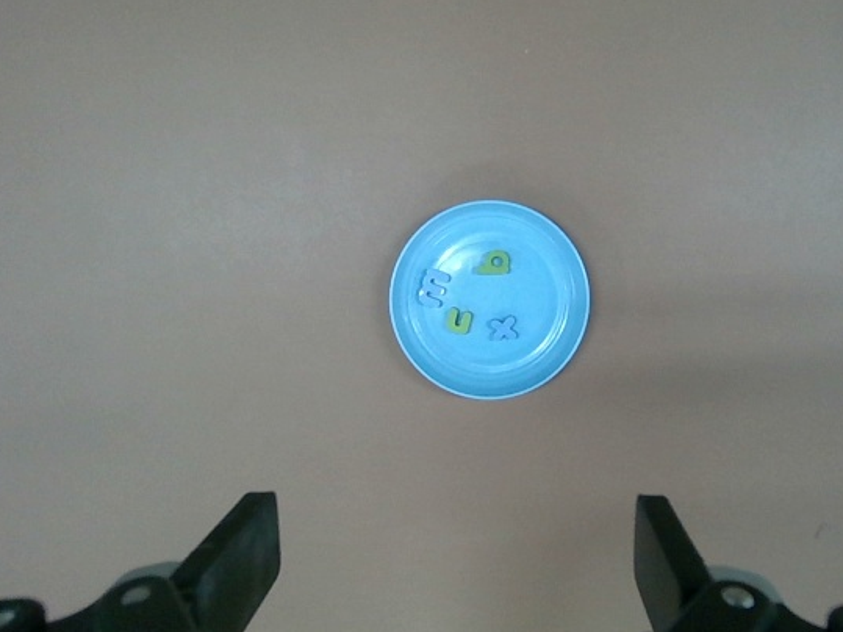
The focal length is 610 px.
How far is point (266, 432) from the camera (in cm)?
63.8
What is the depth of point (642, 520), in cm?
14.5
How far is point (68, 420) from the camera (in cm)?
63.2
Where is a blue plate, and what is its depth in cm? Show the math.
Pixel: (487, 293)
Edges: (390, 299), (588, 299)
Apparent size = 588 - 390 = 198 px
Real size ≈ 19.9 cm
Depth = focal length × real size / apparent size = 610 × 19.9 / 198 = 61.3 cm
